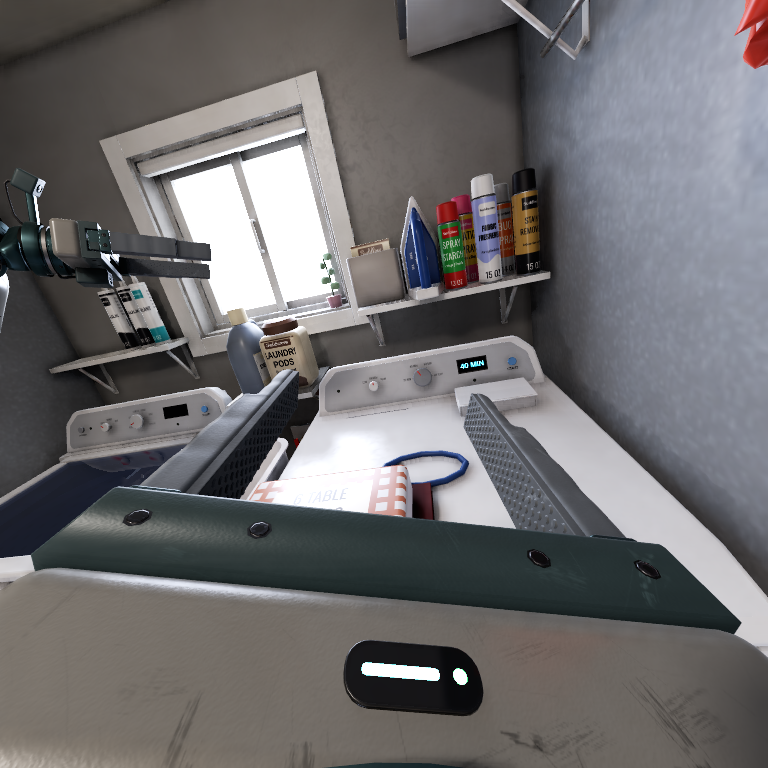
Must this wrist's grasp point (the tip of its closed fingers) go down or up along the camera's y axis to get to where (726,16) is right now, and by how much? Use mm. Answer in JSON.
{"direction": "up", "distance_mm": 394}

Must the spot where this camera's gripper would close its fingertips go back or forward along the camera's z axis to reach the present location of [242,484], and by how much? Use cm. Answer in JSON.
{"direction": "back", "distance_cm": 8.5}

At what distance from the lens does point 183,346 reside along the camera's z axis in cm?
127.8

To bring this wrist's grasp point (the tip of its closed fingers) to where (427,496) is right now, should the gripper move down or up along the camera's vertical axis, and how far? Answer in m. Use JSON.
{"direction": "down", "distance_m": 0.176}

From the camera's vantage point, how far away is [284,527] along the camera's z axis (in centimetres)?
6.9

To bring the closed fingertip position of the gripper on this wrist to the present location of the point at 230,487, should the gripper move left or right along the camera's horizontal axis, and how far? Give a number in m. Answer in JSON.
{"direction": "left", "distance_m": 0.052}

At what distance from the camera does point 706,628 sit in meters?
0.062

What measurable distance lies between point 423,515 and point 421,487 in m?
0.065

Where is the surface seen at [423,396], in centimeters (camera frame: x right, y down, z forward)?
(11.2, 3.6, 94.2)

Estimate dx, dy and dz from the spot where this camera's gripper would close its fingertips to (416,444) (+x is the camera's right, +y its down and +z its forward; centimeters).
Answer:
(7.3, 12.6, 53.4)

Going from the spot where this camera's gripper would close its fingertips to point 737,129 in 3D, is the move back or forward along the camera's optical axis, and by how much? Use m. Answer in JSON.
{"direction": "forward", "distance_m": 0.145}

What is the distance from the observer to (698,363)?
1.499 feet

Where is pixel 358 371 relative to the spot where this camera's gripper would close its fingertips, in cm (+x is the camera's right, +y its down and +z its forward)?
(-7.4, -4.6, 75.8)

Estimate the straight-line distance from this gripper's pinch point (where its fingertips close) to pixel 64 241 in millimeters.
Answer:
488

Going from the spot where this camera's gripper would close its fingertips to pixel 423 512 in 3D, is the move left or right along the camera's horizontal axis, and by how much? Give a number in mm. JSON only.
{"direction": "right", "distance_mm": 62}

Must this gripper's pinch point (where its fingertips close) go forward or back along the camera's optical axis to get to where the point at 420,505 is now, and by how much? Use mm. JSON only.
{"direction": "forward", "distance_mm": 325}

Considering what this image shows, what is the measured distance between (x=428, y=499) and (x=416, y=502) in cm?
2.0

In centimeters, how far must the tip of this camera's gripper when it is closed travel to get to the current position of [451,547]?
14.1

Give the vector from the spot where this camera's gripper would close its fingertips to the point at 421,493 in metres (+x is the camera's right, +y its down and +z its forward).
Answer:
(0.063, 0.175, 0.350)
